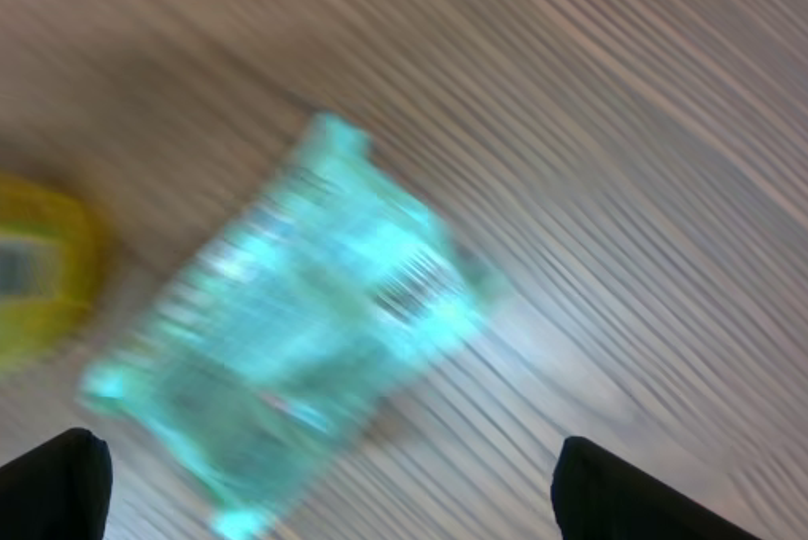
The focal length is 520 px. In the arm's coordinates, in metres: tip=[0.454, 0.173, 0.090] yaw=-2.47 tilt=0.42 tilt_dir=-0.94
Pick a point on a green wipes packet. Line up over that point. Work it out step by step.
Green wipes packet: pixel (314, 308)
Spot straight below the gripper: (320, 369)
Error right in the image ~ -0.003 m
Error up in the image ~ 0.020 m
Image right, in the arm's axes = (cos(yaw), sin(yaw)) = (cos(-2.47), sin(-2.47)) = (-0.783, -0.622)
Image up, in the arm's axes = (-sin(yaw), cos(yaw)) = (0.622, -0.783)
Move = error right * image right + error up * image up = -0.003 * (-0.783, -0.622) + 0.020 * (0.622, -0.783) = (0.015, -0.014) m
Target = tip + move = (0.454, 0.173) + (0.015, -0.014) = (0.469, 0.159) m
Length of the move = sqrt(0.015**2 + (-0.014)**2) = 0.021 m
Lined up before moving (within 0.02 m)? 0.021 >= 0.02, so no
